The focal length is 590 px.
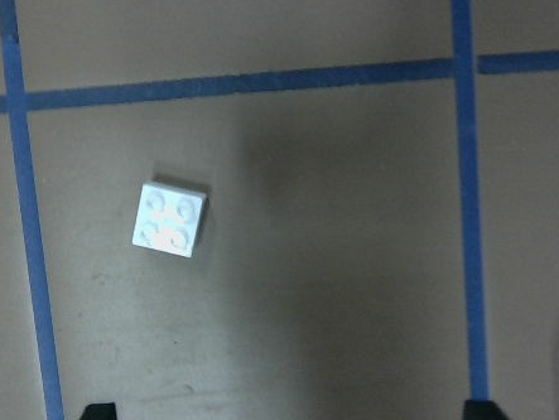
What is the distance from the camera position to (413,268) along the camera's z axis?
0.307 m

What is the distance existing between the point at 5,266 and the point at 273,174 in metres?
0.149

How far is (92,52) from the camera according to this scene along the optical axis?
0.288 m

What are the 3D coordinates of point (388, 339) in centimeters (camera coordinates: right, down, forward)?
(5.7, 6.8, 31.2)

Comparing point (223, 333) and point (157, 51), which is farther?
point (223, 333)

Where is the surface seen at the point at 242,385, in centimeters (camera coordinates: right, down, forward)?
(-2.0, 9.4, 31.4)

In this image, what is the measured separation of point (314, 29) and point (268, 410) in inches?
7.88

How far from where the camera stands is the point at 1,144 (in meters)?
0.294

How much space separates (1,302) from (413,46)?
25.1 centimetres

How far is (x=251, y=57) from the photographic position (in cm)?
29.0

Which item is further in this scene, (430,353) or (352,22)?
(430,353)

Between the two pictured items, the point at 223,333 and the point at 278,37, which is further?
the point at 223,333

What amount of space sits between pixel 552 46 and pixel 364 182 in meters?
0.113

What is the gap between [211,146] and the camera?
0.296m

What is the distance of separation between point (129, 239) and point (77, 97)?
0.077 metres

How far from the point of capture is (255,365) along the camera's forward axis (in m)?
0.312

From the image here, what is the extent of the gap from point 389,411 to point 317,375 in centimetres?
4.3

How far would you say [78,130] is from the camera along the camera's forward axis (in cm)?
29.4

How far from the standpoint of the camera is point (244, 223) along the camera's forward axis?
30.2 cm

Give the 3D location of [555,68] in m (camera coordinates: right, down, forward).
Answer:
(0.136, -0.070, 0.294)

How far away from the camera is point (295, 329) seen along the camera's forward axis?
31.0cm
